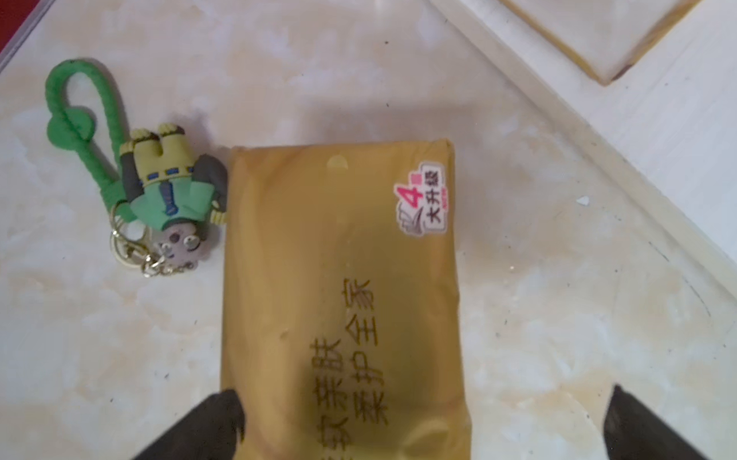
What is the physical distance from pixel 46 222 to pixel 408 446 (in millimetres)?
213

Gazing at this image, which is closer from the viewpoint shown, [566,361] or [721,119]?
[721,119]

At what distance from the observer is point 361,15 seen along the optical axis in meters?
0.22

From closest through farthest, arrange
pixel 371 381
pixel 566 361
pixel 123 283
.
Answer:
pixel 371 381, pixel 566 361, pixel 123 283

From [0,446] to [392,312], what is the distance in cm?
20.6

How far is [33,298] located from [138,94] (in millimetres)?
109

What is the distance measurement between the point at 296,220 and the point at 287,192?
0.033 ft

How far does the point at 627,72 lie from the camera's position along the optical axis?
0.462 feet

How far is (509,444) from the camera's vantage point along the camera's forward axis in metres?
0.19

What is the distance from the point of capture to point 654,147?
13.7 centimetres

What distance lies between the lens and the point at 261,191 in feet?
0.45

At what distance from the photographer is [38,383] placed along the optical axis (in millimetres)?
212

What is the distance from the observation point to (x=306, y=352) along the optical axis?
0.420 ft

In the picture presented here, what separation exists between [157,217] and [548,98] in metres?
0.19

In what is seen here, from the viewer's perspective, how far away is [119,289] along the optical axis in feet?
0.70

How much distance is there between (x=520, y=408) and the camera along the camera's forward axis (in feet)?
0.63

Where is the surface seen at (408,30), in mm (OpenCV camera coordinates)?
(25, -111, 218)

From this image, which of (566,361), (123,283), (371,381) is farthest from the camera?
(123,283)

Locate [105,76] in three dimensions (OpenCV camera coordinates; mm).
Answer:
(-145, -82, 228)

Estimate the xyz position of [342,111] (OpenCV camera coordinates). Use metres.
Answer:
(-0.013, -0.063, 0.216)

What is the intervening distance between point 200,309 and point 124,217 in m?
0.06

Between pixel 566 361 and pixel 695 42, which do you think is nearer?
pixel 695 42
